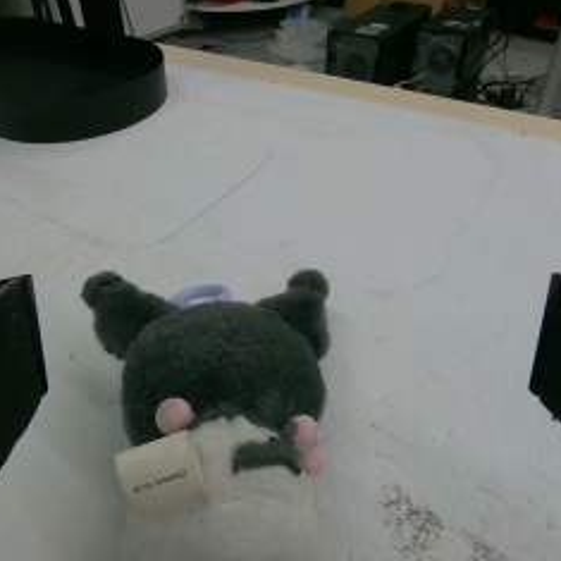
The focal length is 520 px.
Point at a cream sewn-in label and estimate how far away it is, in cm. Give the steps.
Position in the image: (163, 483)
Endpoints: (124, 489), (200, 467)
Size in the image = sqrt((200 - 124)^2 + (489 - 467)^2) = 79 px
True size: about 1.8 cm
Distance = focal length * true size / size in the image = 520 * 1.8 / 79 = 11.8 cm
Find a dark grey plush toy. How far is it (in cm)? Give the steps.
Position in the image: (218, 356)
Endpoints: (123, 373), (319, 371)
Size in the image = sqrt((319 - 123)^2 + (373 - 371)^2) = 196 px
True size: about 6.0 cm
Distance = focal length * true size / size in the image = 520 * 6.0 / 196 = 15.9 cm
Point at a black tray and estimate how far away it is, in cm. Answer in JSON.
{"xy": [44, 82], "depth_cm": 46.7}
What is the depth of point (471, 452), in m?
0.174
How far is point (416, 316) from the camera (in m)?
0.223
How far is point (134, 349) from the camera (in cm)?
16.2
